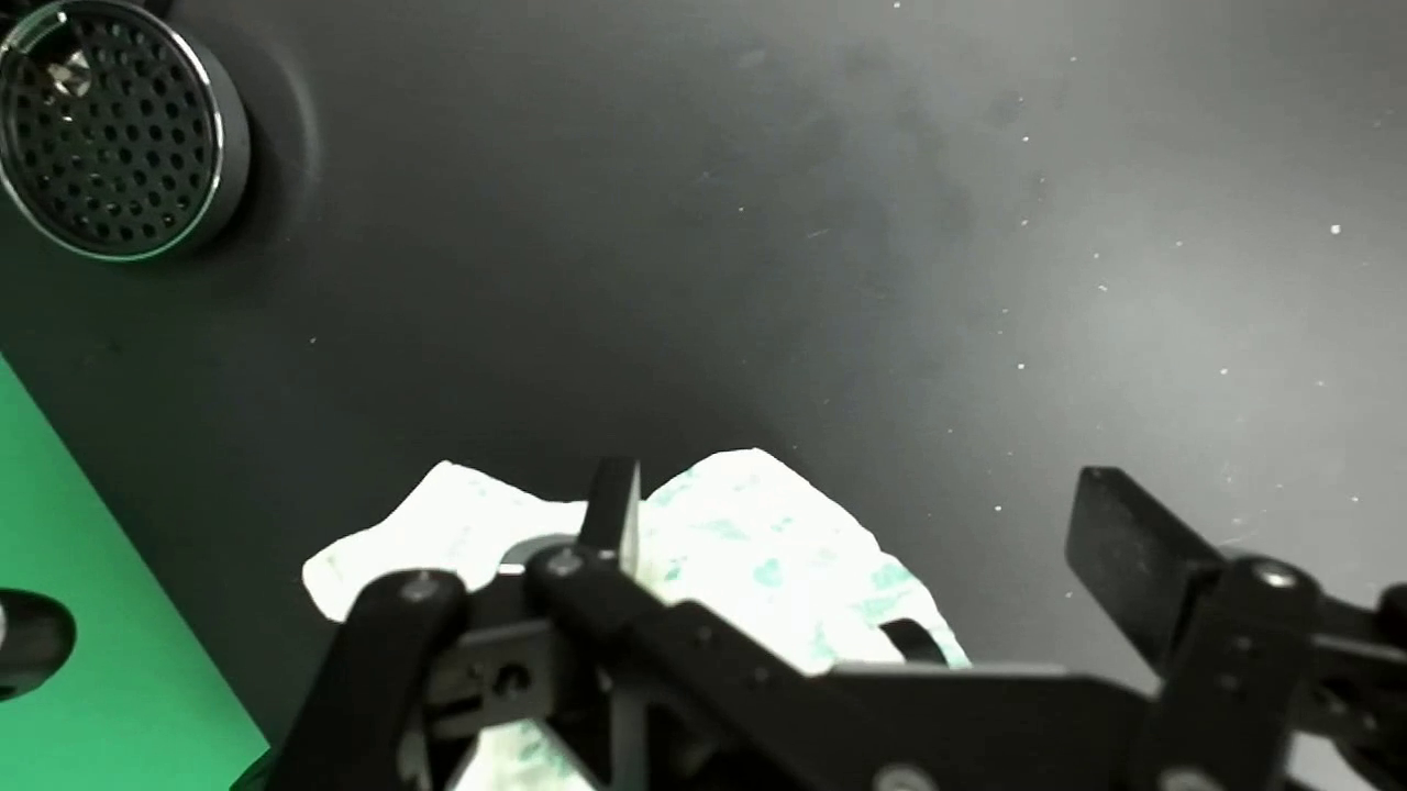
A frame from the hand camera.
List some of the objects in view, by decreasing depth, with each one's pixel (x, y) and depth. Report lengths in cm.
1. green board: [137, 703]; 32.7 cm
2. black round speaker: [123, 138]; 28.7 cm
3. black plastic handle: [37, 633]; 16.7 cm

